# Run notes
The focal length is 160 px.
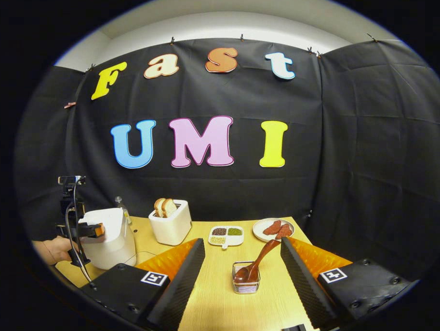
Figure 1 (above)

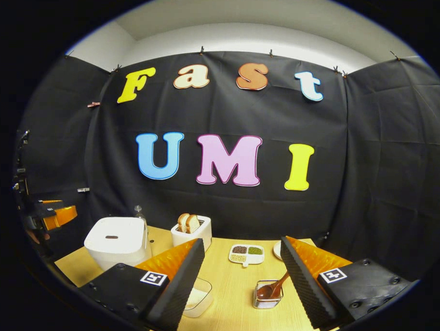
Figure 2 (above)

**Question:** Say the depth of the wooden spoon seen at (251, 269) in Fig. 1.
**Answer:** 33 centimeters

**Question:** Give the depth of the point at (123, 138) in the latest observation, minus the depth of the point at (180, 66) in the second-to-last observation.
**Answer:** 15 centimeters

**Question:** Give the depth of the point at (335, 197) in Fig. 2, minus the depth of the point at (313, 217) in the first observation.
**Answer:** -13 centimeters

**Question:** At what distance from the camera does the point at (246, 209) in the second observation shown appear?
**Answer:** 84 centimeters

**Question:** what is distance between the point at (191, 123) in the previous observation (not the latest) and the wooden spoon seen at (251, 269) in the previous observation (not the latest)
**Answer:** 80 centimeters

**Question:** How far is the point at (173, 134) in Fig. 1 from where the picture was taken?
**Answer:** 84 centimeters

